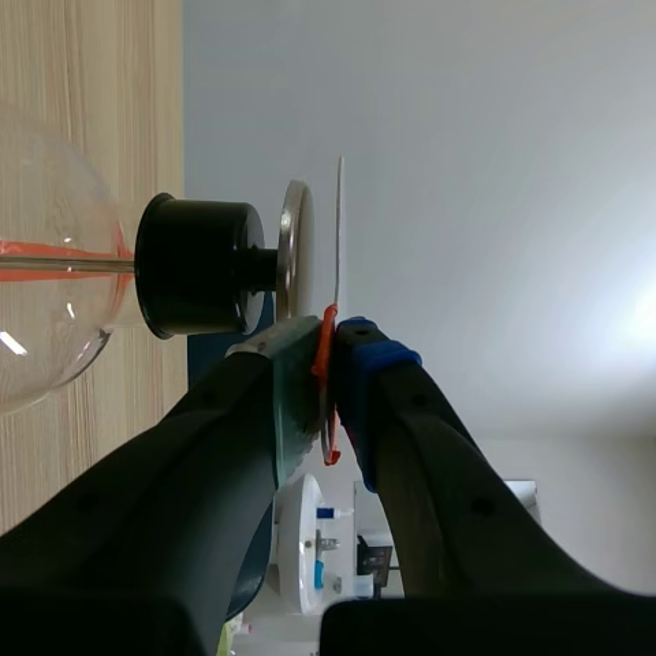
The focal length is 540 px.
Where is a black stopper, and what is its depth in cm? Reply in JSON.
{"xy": [204, 267], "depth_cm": 13.6}
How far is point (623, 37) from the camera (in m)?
0.980
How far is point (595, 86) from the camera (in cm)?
107.0
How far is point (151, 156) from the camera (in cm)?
42.7
